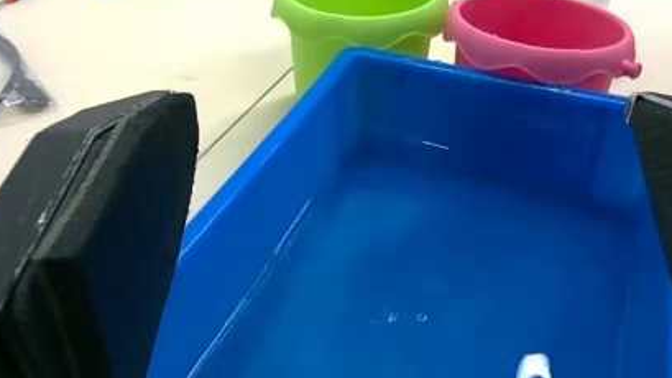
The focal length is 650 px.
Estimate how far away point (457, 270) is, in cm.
32.2
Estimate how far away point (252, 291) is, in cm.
30.1
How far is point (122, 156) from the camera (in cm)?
6.9
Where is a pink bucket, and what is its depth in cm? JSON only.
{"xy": [557, 35], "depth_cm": 42.3}
